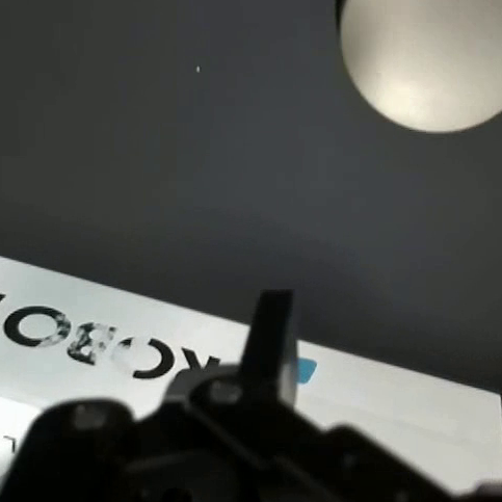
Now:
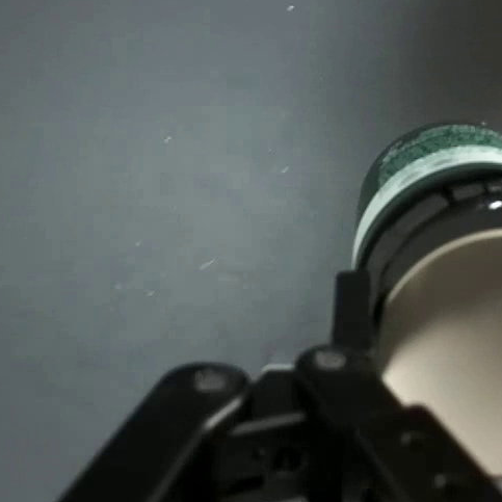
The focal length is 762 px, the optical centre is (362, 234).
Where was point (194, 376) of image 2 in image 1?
on the gripper
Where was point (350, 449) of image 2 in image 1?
on the gripper
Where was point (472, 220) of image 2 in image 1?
moved
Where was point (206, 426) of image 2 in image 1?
on the gripper
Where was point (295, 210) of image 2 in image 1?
out of view
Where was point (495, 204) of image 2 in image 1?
moved
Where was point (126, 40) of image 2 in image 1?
out of view
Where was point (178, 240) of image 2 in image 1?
out of view
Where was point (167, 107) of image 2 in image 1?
out of view
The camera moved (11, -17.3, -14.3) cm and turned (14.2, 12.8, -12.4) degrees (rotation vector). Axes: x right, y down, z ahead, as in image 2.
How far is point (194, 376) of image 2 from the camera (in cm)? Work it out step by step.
Same point in image 1: it moves with the camera, so can't triangulate
Estimated depth ≈ 11.5 cm
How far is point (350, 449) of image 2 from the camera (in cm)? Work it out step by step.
Same point in image 1: it moves with the camera, so can't triangulate
Estimated depth ≈ 9.9 cm
